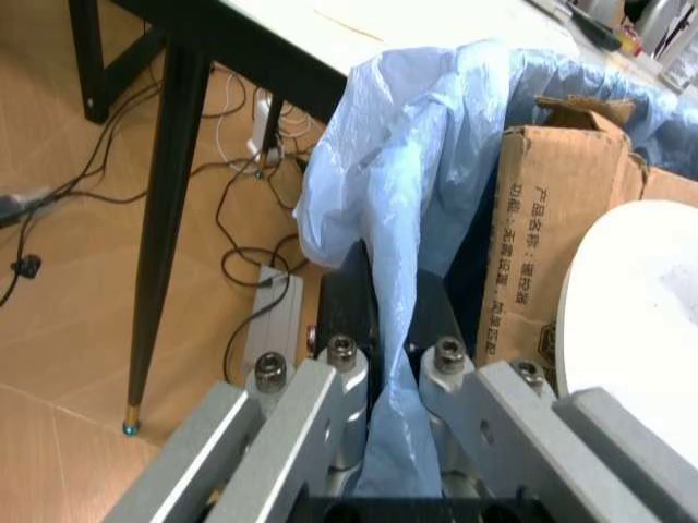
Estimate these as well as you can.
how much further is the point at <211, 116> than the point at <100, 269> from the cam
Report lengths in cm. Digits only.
43.9
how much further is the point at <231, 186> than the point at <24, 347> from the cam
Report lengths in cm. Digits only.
43.7
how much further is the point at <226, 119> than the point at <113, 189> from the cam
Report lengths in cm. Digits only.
33.1
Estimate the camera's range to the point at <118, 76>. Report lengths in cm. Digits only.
119.5
